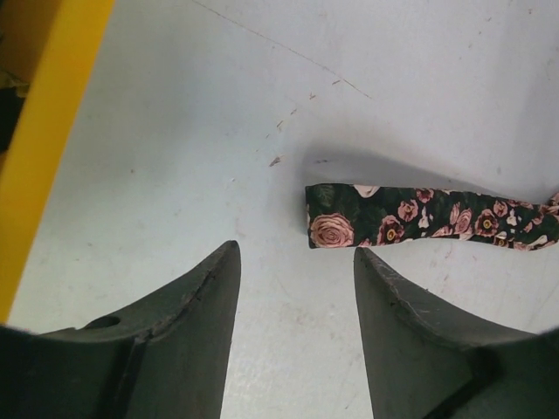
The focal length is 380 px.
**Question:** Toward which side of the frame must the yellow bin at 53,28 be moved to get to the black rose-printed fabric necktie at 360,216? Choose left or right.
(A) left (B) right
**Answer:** B

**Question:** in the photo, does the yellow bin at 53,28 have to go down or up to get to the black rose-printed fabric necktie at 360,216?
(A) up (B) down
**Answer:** B

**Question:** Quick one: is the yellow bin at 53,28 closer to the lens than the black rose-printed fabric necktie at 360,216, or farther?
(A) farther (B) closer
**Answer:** B

